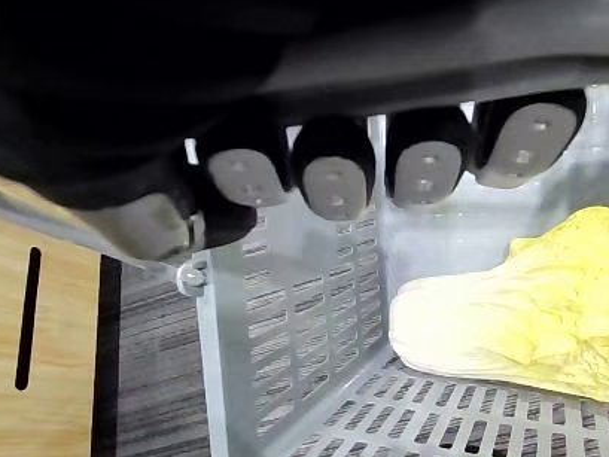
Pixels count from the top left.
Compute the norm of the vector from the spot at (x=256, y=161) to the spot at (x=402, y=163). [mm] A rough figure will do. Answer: It's about 27mm.
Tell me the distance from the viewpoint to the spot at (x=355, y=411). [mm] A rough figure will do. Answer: Close to 279mm.
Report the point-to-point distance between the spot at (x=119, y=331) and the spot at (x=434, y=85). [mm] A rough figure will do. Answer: 887mm or so.
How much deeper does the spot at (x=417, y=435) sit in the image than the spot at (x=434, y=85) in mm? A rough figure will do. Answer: Estimated 189mm.
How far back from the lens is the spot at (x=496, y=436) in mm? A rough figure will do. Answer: Estimated at 244mm.
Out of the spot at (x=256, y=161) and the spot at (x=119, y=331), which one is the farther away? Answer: I'd go with the spot at (x=119, y=331).
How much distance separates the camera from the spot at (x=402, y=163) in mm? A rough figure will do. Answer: Around 82mm.
